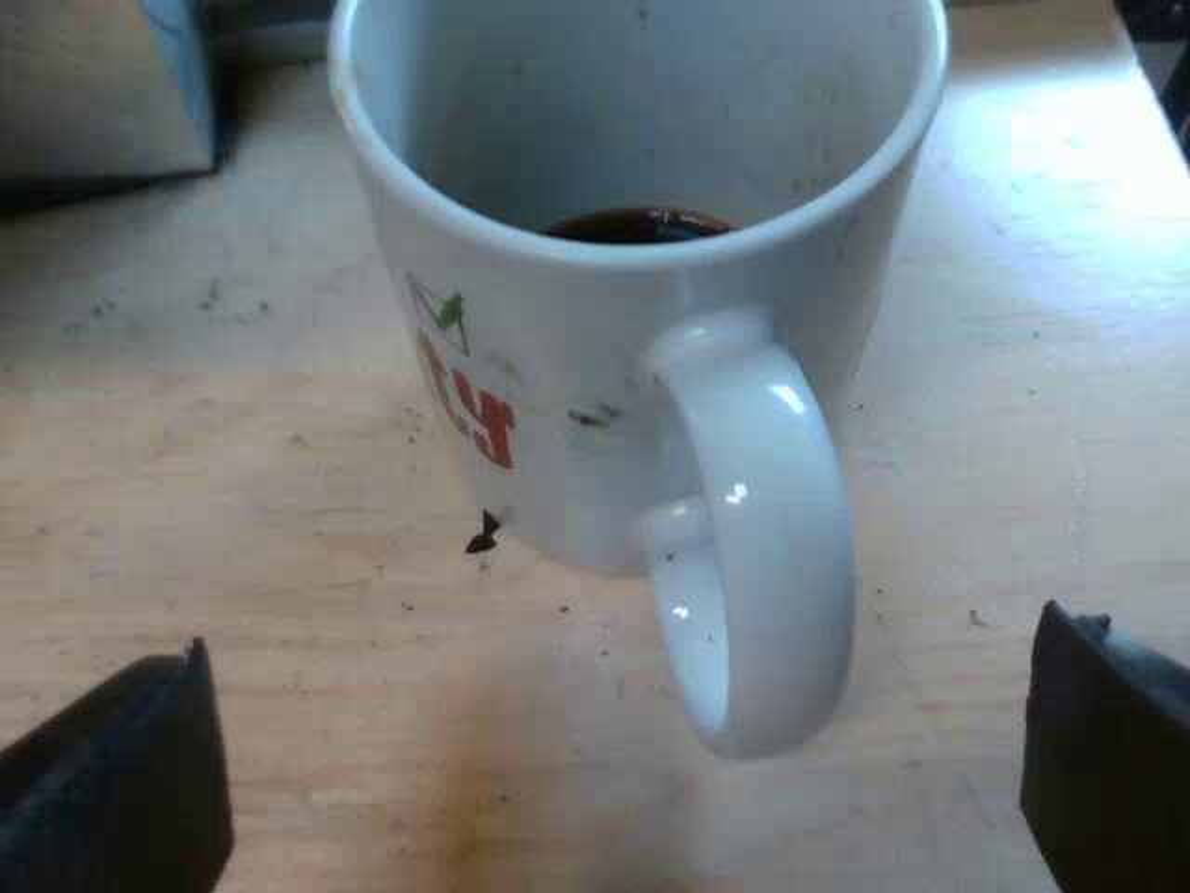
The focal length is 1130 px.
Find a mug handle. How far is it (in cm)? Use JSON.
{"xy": [750, 557], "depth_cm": 13.7}
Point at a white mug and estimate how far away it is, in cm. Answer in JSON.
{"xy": [629, 391], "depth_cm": 15.8}
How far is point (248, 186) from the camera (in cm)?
27.3
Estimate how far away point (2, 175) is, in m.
0.266
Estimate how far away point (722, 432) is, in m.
0.138
